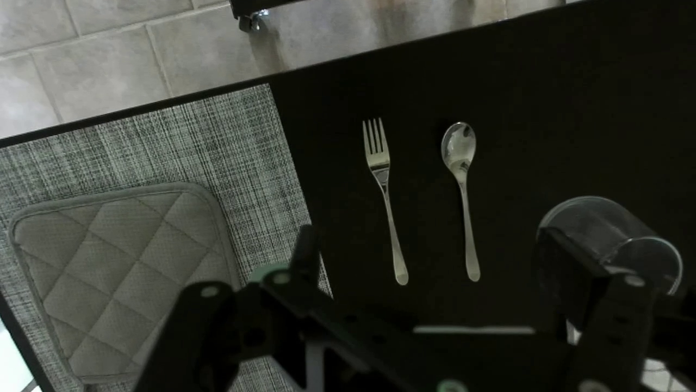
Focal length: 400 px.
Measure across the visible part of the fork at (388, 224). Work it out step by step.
Real span ~ 17.6 cm
Endpoints: (371, 119), (398, 283)
Span in the image = sqrt((398 - 371)**2 + (283 - 119)**2) = 166 px
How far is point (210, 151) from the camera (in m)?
0.380
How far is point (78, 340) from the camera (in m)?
0.427
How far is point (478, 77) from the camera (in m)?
0.369
